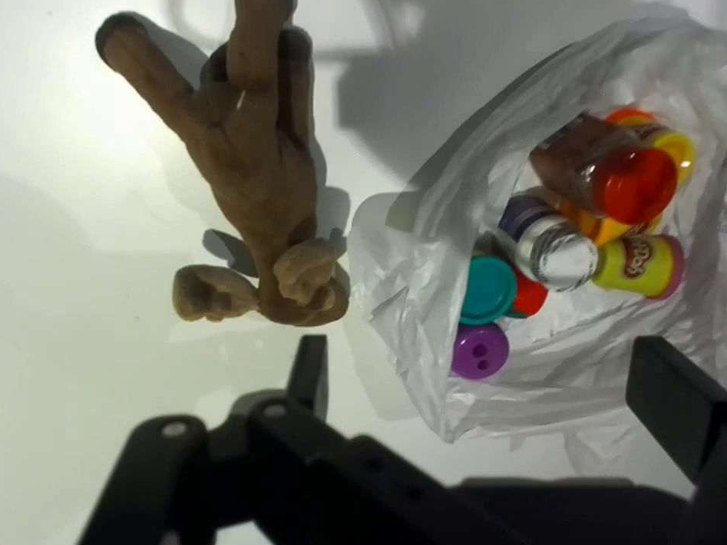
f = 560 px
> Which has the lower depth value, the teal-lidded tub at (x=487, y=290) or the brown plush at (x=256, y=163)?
brown plush
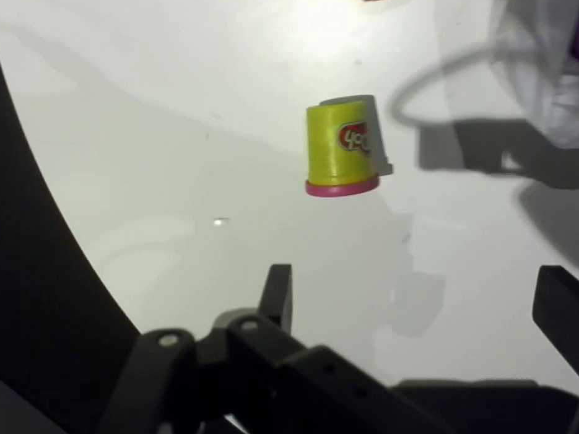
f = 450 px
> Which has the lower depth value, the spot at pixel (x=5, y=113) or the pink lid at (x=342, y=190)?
pink lid at (x=342, y=190)
